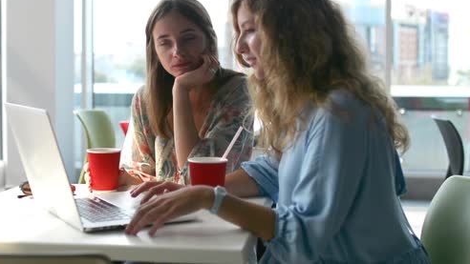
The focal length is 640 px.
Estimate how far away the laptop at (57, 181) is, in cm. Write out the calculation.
Opposite edges: (6, 104), (128, 224)
True size ~ 35.1 cm
Size in the image = sqrt((128 - 6)**2 + (224 - 104)**2) = 171 px
Depth = focal length * true size / size in the image = 640 * 35.1 / 171 = 131.4 cm
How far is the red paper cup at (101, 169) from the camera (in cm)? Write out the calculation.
Opposite edges: (103, 147), (103, 191)
True size ~ 11.4 cm
Size in the image = 191 - 147 = 44 px
Depth = focal length * true size / size in the image = 640 * 11.4 / 44 = 165.8 cm
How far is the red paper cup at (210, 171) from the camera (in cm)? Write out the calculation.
Opposite edges: (188, 171), (226, 171)
True size ~ 9.1 cm
Size in the image = 226 - 188 = 38 px
Depth = focal length * true size / size in the image = 640 * 9.1 / 38 = 153.3 cm
